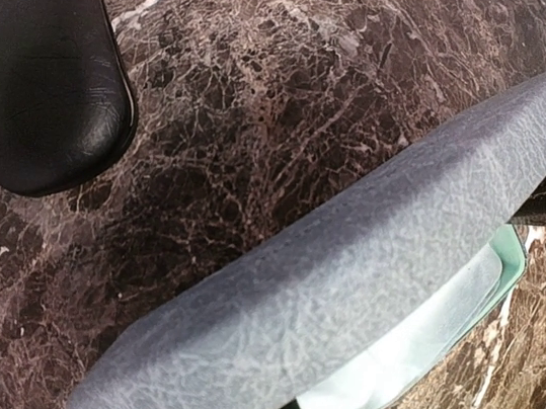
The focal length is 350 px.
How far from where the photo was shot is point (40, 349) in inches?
4.51

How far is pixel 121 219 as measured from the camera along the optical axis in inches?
4.95

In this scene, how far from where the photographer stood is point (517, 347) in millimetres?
155

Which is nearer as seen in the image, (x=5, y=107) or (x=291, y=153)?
(x=5, y=107)

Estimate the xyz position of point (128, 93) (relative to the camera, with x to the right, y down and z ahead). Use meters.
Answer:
(-0.050, -0.038, 0.109)

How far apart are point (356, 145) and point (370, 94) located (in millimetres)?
26

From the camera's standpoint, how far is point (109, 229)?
0.125 meters

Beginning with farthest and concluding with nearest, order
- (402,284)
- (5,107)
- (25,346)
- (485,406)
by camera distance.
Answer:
(485,406) > (25,346) > (5,107) > (402,284)

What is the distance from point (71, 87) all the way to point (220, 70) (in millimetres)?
63

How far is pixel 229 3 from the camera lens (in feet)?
0.462

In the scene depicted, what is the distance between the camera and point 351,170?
143 mm

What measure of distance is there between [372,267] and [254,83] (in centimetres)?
10.9

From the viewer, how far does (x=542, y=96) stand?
67mm

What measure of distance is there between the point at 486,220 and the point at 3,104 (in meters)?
0.140

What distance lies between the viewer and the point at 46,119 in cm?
9.5

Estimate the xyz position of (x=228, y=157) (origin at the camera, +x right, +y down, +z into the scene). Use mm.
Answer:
(-17, -18, 135)

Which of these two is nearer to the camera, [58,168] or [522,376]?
[58,168]

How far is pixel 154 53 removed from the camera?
0.436 feet

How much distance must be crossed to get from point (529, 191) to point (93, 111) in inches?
4.86

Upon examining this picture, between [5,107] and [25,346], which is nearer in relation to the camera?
[5,107]

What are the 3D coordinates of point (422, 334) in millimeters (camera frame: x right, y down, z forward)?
(63, 54, 129)

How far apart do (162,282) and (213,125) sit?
65 millimetres

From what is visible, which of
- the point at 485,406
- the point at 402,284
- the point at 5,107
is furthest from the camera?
the point at 485,406
